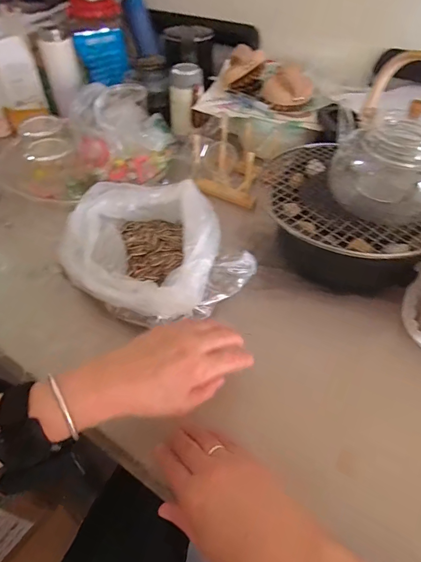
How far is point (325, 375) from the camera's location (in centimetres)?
46.3

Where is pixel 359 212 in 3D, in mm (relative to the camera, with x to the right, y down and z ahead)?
(207, -94, 485)

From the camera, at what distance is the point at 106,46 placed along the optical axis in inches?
37.54

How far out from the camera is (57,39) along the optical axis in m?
0.76

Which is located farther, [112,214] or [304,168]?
[304,168]

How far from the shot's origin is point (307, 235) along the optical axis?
1.469ft

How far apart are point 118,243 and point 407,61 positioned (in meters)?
0.41

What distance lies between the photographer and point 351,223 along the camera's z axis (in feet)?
1.50

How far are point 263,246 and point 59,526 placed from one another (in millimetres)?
646

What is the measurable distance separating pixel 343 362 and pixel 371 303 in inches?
3.69

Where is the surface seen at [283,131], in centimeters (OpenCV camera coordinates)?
(13.4, -27.6, 64.6)

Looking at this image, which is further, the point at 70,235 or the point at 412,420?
the point at 70,235

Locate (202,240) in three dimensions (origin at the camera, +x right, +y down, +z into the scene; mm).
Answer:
(-10, -53, 460)

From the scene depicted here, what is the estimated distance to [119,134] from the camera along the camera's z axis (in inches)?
23.79

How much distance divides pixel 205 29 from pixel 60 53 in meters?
0.34

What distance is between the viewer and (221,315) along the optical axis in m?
0.49

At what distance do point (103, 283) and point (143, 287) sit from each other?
0.151 ft

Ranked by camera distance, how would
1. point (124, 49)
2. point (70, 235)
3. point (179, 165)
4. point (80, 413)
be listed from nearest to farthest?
point (80, 413) → point (70, 235) → point (179, 165) → point (124, 49)

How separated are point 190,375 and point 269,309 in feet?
0.70

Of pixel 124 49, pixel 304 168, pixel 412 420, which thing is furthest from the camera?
pixel 124 49

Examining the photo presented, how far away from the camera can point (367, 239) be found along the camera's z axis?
0.44 m

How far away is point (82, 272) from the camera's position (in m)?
0.43

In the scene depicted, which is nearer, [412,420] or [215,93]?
[412,420]
